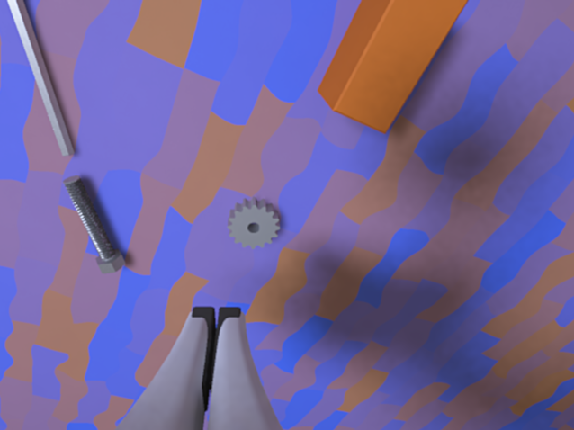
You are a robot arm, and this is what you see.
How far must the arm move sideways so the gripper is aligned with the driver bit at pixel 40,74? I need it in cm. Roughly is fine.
Left 7 cm

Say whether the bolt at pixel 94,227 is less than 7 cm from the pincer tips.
No

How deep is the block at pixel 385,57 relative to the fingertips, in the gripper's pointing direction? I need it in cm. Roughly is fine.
About 5 cm

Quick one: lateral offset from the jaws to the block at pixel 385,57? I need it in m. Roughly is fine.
Right 0.05 m

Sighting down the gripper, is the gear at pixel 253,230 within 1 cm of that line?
No

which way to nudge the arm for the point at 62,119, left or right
Left

